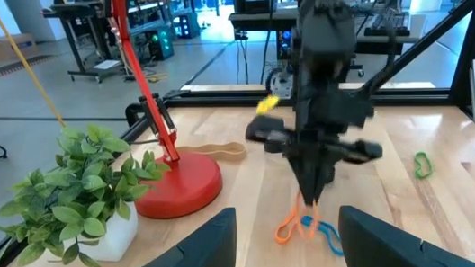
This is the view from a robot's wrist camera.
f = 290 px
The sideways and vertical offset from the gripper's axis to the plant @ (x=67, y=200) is 19.6 cm left and 7.3 cm down.
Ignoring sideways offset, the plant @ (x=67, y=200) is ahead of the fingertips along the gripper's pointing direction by 15.5 cm.
